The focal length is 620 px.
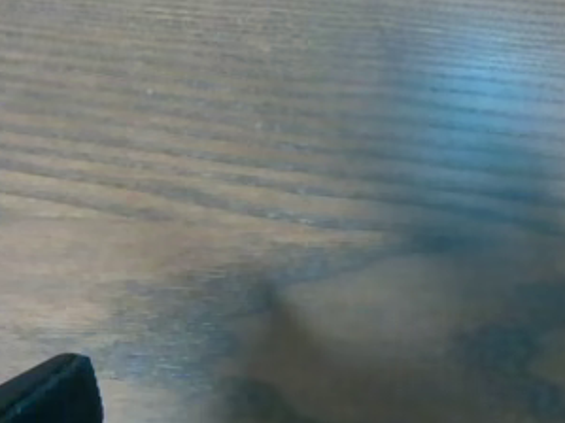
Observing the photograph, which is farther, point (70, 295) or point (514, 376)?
point (70, 295)

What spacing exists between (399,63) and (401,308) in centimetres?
8.7

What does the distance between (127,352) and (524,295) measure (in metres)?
0.116

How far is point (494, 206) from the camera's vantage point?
187 mm

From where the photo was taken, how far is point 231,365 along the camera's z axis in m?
0.179

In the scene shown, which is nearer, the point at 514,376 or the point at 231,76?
the point at 514,376

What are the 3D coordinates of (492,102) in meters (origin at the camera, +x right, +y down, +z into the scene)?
(0.072, -0.037, 0.200)

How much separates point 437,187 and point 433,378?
2.30 inches

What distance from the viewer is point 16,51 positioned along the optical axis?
0.748ft

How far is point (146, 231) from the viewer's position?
0.197m

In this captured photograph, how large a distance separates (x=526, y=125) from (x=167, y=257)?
123 mm

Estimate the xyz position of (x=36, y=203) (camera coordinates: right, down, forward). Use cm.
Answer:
(-7.5, -0.3, 20.4)

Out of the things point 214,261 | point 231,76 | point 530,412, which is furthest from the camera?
point 231,76

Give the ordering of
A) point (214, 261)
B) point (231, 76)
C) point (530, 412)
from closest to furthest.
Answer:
1. point (530, 412)
2. point (214, 261)
3. point (231, 76)

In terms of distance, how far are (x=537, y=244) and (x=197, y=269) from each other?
10.4cm

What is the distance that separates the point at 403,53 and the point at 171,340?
0.121m

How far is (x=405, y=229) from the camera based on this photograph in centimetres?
18.8

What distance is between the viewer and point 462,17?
0.215 m

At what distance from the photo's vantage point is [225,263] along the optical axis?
190 millimetres

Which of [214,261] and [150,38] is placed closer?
[214,261]

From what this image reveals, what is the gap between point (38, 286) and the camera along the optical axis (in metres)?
0.194

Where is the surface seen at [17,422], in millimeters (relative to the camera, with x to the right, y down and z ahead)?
(-32, 26, 83)

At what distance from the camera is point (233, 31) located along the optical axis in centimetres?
22.2
